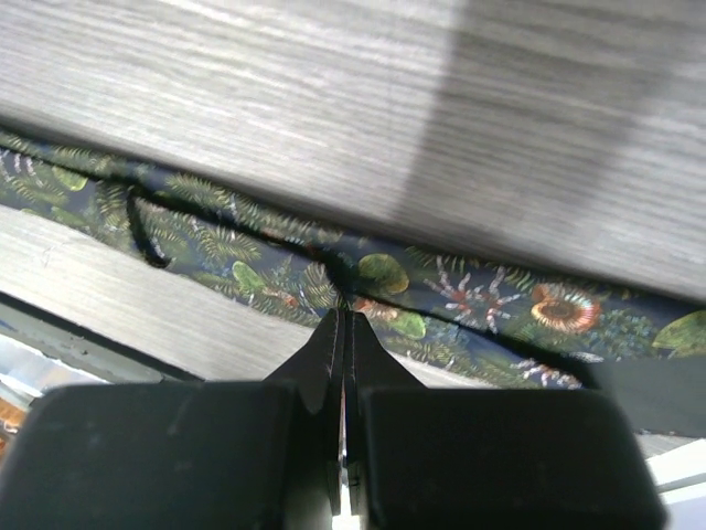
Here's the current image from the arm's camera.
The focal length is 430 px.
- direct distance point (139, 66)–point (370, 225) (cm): 8.4
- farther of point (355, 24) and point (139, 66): point (139, 66)
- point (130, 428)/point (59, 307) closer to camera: point (130, 428)
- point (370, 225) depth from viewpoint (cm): 14.2
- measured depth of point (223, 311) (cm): 23.4
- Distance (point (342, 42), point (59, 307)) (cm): 35.0
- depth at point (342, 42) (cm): 9.9
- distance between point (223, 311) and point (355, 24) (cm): 17.5
